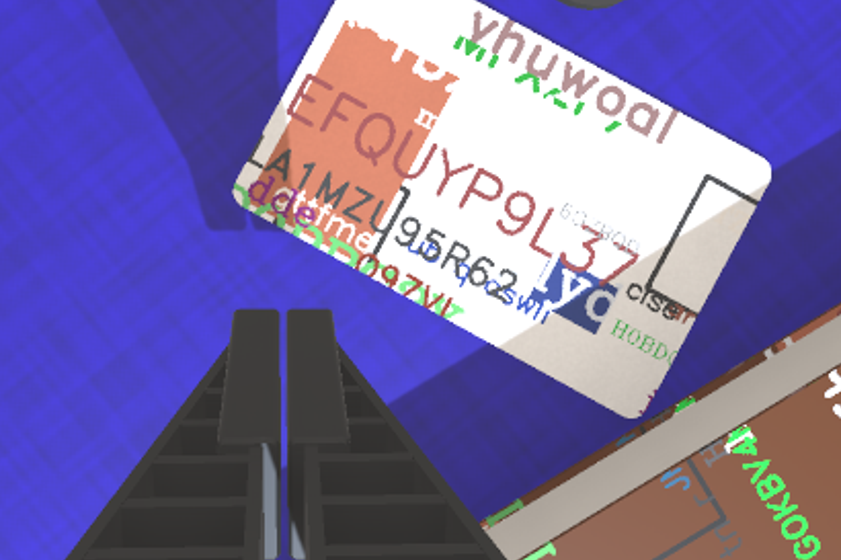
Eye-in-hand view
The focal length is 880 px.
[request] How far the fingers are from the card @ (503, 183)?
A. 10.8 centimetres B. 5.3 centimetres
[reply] B
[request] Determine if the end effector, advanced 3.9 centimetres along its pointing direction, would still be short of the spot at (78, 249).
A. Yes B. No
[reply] B
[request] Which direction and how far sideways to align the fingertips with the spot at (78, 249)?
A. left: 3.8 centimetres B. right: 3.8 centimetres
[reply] A
